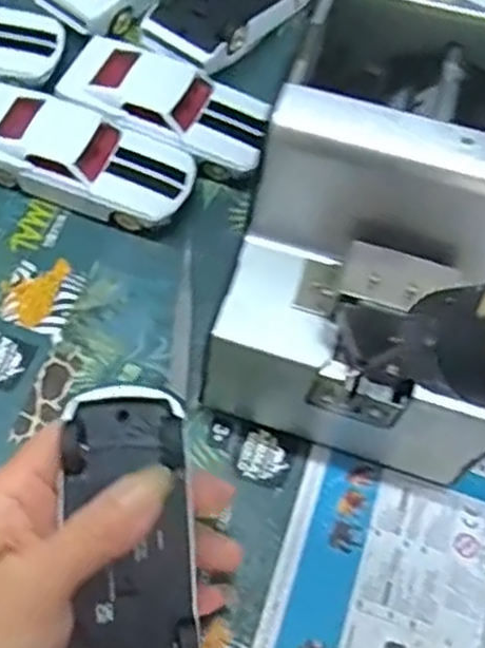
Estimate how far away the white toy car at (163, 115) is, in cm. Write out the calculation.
Edges: (75, 56), (260, 152)
Real size ≈ 12.2 cm
Apparent size = sqrt((260 - 75)^2 + (152 - 56)^2) = 208 px
Focal length ≈ 780 px
Depth = focal length * real size / apparent size = 780 * 12.2 / 208 = 45.8 cm
